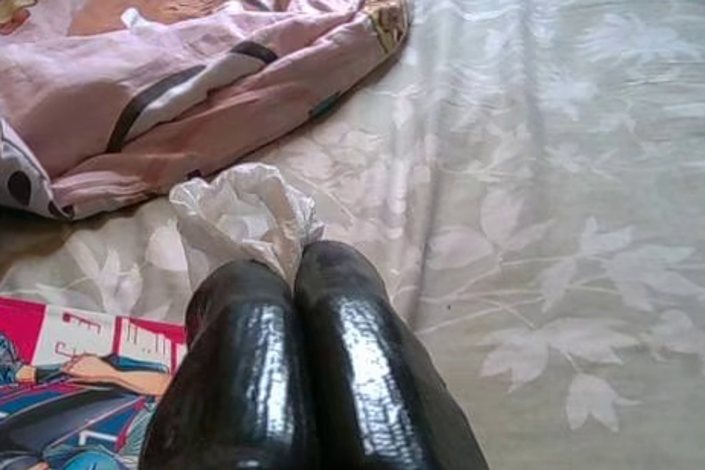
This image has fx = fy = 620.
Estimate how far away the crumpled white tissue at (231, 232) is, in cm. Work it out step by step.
Physical size ≈ 2.8 cm
Endpoints: (184, 246), (315, 210)
Apparent size = sqrt((315 - 184)^2 + (246 - 210)^2) = 136 px
Depth = focal length * physical size / apparent size = 620 * 2.8 / 136 = 12.8 cm
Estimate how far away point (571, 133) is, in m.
0.420
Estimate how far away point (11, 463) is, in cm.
26.6
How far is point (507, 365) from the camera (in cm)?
29.3
